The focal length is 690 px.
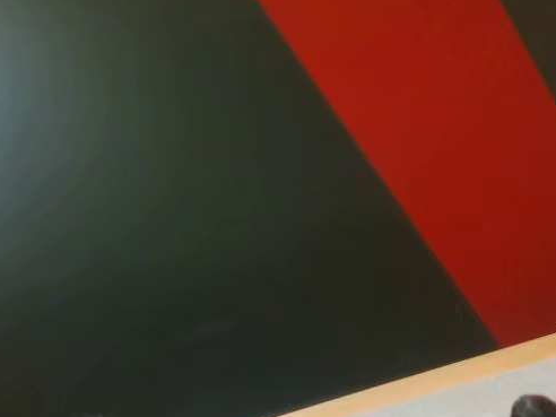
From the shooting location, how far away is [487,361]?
836 mm

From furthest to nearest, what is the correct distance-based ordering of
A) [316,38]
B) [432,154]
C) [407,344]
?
1. [407,344]
2. [432,154]
3. [316,38]

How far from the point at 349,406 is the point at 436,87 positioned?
50.5 cm

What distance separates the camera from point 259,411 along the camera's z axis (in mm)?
1189

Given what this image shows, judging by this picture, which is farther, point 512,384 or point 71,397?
point 71,397

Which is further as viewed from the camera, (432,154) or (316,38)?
(432,154)

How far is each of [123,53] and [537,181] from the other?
26.64 inches

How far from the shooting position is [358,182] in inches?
42.75

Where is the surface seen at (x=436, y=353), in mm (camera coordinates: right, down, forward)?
(280, 255, 1204)

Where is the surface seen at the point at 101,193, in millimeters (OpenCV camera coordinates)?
(-262, -22, 1027)

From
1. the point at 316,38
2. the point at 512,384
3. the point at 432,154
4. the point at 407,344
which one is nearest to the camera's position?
the point at 512,384

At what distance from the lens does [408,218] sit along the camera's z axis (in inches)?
44.01

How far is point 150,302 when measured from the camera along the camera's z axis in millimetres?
1092

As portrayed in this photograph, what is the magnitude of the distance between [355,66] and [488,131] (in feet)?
0.795

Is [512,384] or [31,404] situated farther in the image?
[31,404]

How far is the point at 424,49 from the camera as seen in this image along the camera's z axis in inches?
40.66

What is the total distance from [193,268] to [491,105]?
1.728ft

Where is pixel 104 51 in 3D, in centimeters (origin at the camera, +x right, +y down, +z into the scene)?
(-23.8, -21.6, 96.6)

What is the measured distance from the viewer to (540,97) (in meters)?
1.083

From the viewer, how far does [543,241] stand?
45.92 inches

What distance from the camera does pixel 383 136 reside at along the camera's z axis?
106.7 cm

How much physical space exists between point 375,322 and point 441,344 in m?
0.131

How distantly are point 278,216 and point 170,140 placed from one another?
205 mm
